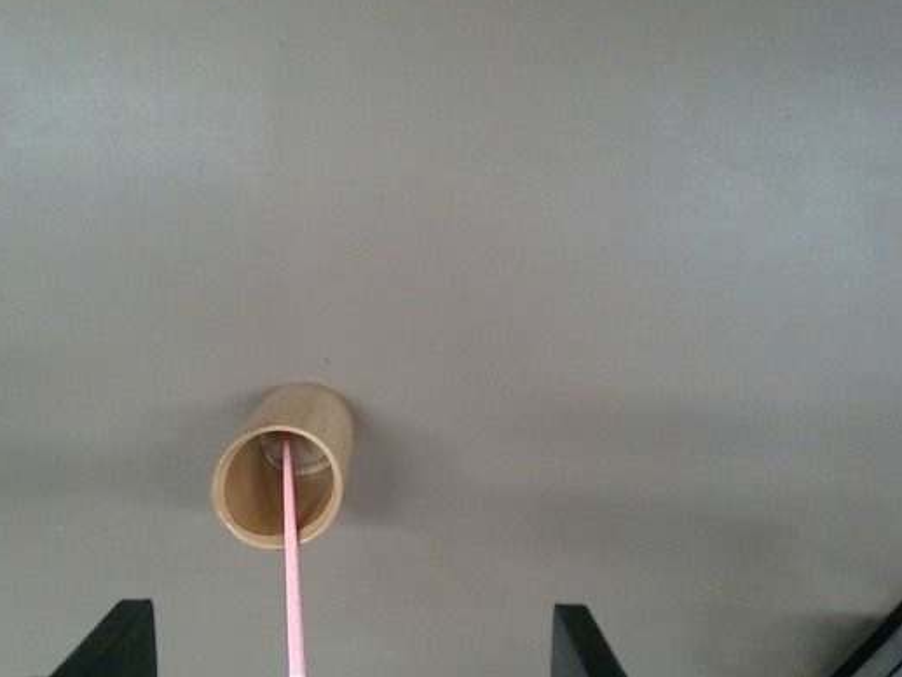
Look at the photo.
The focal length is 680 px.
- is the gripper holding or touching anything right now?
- no, its fingers are wide apart and neither one seems to be touching anything.
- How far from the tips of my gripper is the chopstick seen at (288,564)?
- 25.3 cm
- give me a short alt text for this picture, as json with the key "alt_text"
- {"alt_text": "a wooden cup with a pink stick in it on a plain grey surface, seen from above between two dark gripper fingers"}
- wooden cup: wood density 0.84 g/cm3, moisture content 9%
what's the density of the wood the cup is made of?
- the cup's wood has a density of 0.84 g/cm3.
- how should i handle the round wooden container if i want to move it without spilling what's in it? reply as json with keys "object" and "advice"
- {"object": "wooden cup", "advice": "grip it gently around the outside wall, keep it upright and move it slowly so the stick inside doesn't tip it over"}
